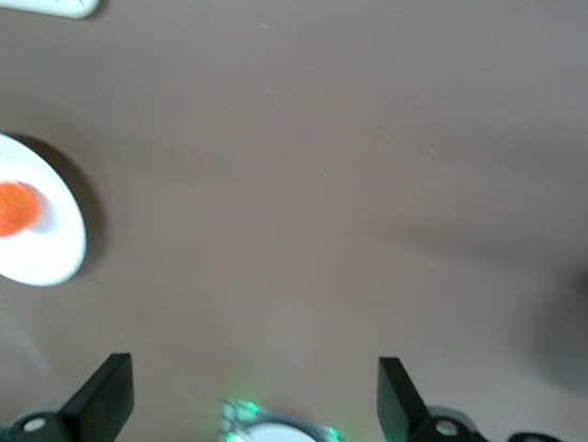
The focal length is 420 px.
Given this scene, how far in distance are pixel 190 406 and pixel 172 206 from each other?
37.2cm

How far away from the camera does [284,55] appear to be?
1.383 feet

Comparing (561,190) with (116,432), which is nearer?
(116,432)

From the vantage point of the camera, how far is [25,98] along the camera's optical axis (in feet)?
1.65

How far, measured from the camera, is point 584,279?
0.47 metres

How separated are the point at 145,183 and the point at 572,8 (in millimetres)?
478

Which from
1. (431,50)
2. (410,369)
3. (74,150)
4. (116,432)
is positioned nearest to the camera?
(116,432)

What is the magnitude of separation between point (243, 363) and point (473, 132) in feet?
1.47

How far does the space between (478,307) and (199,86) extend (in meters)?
0.42

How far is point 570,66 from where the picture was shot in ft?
1.24

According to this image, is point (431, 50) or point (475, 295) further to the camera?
point (475, 295)

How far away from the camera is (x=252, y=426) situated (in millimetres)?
688

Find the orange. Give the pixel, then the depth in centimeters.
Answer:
[7, 208], 51.2 centimeters

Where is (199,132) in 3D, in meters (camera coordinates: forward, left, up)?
(0.477, 0.109, 0.102)

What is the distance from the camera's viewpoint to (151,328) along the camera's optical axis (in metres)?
0.64

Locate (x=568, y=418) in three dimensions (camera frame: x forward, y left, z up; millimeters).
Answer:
(553, -359, -259)

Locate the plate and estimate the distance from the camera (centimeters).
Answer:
(47, 260), 59.2 centimeters

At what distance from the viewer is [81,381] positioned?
28.69 inches

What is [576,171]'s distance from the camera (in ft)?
1.37
